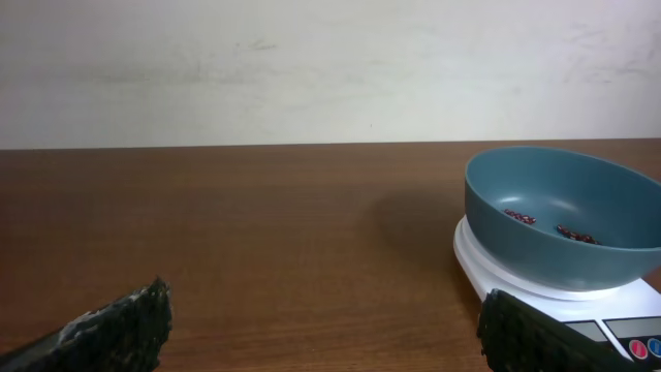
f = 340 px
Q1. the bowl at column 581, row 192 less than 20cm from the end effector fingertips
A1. no

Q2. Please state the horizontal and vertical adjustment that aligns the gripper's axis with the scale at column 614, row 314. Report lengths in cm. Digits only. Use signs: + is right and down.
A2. 23.3, 14.3

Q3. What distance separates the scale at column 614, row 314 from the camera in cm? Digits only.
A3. 27.3

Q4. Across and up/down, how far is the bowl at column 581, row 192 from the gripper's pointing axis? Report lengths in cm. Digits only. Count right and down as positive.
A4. 26.4, 8.7

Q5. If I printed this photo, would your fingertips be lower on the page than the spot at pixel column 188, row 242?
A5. yes

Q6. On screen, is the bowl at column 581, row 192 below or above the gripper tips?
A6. above

